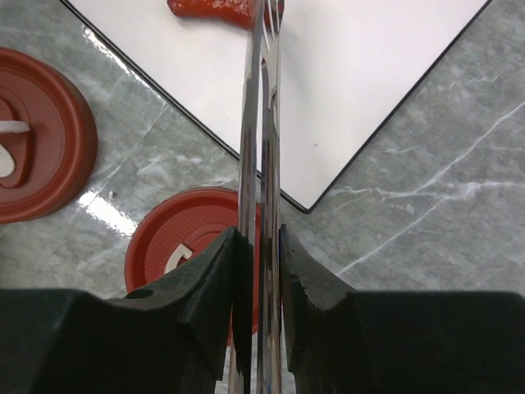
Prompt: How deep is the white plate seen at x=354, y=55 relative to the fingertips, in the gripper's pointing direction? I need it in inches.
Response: 5.8 inches

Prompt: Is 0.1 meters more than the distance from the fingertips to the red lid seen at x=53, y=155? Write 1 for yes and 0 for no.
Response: 0

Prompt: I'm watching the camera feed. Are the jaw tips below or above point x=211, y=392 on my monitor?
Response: above

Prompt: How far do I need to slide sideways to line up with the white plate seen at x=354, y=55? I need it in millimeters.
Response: right 66 millimeters

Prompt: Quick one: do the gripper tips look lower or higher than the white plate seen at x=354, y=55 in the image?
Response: lower

